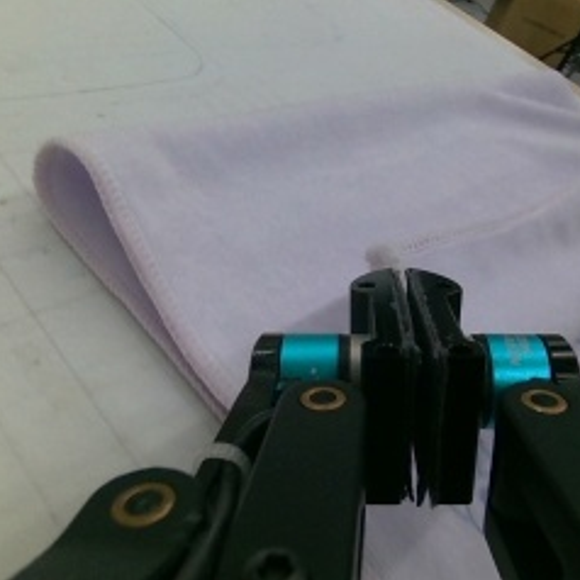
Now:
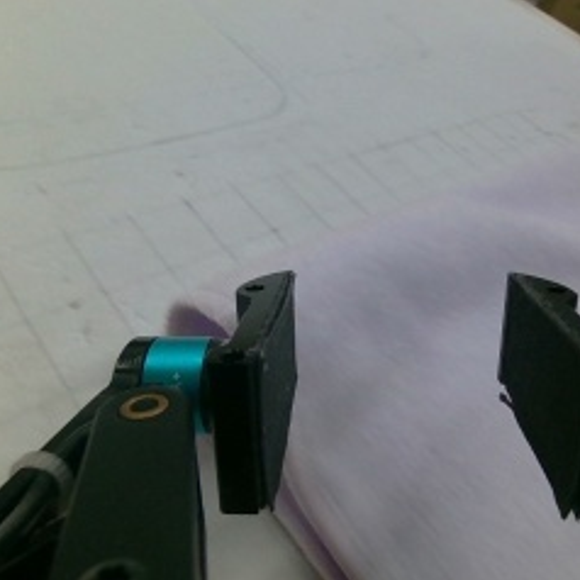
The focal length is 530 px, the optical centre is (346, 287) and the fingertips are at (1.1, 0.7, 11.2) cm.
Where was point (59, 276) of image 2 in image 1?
out of view
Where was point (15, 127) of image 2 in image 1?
out of view
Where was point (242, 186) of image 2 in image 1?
[158, 127]
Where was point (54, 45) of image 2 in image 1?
out of view
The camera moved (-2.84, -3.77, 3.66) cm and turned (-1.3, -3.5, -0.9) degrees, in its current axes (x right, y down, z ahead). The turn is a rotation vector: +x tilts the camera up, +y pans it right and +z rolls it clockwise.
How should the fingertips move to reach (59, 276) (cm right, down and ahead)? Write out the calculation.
Same point in image 1: out of view, so can't triangulate
Depth by eye ≈ 14.2 cm
Right of the camera = (x - centre x) · depth / focal length = (59 - 346) · 14.2 / 530 = -7.7 cm
Down from the camera = (y - centre y) · depth / focal length = (276 - 287) · 14.2 / 530 = -0.3 cm
Offset = (right, down, depth) - fingertips = (-7.7, -0.3, 14.2) - (1.1, 0.7, 11.2) = (-8.8, -1.0, 3.0) cm
Between the fingers? no
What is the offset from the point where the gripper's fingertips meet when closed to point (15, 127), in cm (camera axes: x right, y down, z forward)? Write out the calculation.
Same point in image 1: out of view, so can't triangulate
Depth by eye ≈ 17.4 cm
Right of the camera = (x - centre x) · depth / focal length = (15 - 346) · 17.4 / 530 = -10.9 cm
Down from the camera = (y - centre y) · depth / focal length = (127 - 287) · 17.4 / 530 = -5.3 cm
Offset = (right, down, depth) - fingertips = (-10.9, -5.3, 17.4) - (1.1, 0.7, 11.2) = (-12.0, -6.0, 6.2) cm
Between the fingers? no
